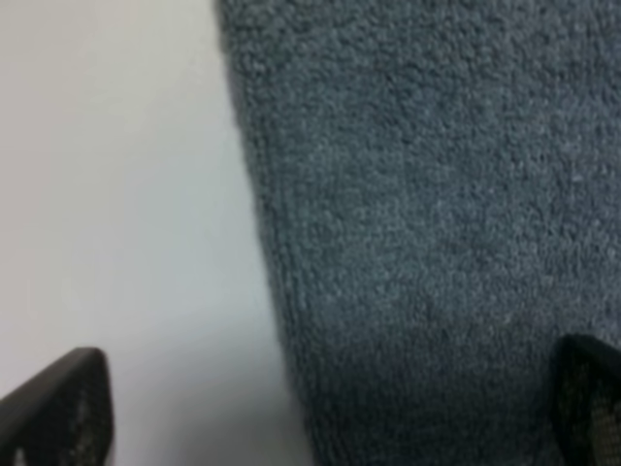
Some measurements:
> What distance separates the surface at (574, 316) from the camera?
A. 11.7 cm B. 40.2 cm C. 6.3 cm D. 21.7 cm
A. 11.7 cm
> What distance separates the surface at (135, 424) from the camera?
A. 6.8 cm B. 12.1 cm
B. 12.1 cm
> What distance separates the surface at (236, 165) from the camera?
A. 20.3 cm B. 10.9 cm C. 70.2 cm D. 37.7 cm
B. 10.9 cm
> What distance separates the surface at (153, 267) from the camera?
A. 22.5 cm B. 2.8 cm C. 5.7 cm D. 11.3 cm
D. 11.3 cm
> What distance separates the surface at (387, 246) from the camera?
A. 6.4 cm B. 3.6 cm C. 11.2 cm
C. 11.2 cm
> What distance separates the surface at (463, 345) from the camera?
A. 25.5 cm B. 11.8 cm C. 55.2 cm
B. 11.8 cm
